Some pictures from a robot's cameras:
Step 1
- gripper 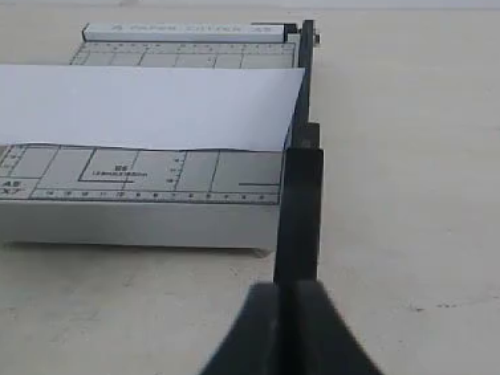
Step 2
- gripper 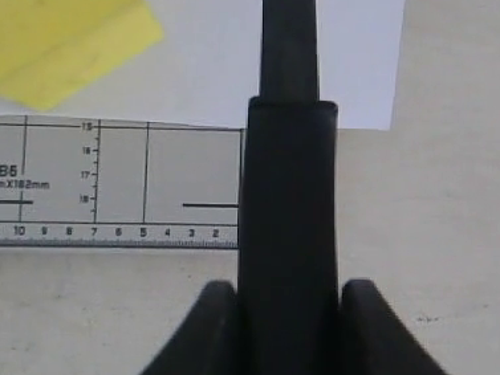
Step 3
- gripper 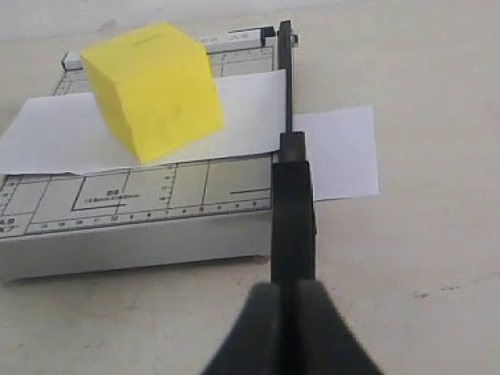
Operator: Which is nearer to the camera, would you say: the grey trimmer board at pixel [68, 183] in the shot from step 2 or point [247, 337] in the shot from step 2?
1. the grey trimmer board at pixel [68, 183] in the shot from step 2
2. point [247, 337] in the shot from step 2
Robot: 2
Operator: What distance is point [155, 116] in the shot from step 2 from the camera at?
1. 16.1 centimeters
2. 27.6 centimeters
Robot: 2
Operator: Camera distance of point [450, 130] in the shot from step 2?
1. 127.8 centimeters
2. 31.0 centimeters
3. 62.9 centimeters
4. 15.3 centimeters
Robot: 2
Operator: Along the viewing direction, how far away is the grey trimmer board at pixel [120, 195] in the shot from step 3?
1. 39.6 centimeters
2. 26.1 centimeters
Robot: 1
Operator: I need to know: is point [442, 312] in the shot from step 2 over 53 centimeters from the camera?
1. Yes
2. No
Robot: 2
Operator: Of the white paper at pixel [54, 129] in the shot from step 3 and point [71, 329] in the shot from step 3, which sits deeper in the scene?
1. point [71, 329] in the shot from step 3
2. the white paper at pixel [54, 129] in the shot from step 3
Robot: 2
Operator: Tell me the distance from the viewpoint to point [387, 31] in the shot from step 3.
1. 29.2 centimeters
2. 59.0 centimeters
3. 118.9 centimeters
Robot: 2
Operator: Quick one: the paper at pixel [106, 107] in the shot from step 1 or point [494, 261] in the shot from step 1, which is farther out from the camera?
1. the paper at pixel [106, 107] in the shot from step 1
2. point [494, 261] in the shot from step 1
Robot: 1
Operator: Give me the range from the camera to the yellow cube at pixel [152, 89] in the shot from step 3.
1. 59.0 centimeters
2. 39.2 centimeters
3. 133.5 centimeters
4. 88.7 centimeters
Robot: 2
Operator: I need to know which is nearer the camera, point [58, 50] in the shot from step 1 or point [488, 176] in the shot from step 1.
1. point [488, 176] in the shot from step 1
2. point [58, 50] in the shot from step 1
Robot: 1
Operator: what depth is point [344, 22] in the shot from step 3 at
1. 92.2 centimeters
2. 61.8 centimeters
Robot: 2
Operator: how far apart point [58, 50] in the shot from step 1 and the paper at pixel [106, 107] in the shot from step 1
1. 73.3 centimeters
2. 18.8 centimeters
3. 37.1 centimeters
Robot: 2
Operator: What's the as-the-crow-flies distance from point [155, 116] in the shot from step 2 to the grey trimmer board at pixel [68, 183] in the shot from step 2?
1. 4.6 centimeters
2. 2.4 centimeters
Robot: 1
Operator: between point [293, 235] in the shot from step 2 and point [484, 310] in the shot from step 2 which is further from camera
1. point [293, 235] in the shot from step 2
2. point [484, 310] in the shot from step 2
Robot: 2
